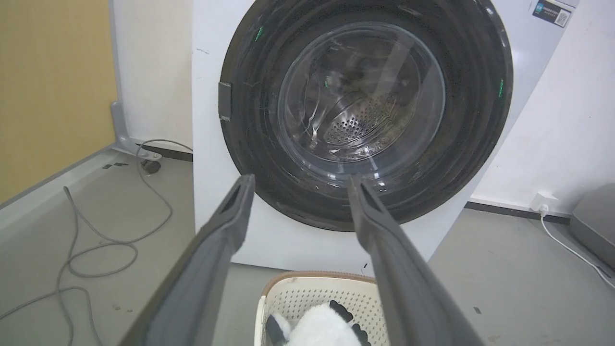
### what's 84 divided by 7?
It's 12

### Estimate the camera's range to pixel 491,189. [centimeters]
approx. 111.8 centimetres

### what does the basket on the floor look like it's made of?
It looks like it's made of plastic.

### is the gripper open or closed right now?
The gripper is open.

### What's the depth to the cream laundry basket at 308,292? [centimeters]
approx. 51.9 centimetres

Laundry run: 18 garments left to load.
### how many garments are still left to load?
There are 18 garments left to load.

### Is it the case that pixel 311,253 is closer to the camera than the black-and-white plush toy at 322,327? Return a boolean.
false

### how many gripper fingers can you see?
Two fingers

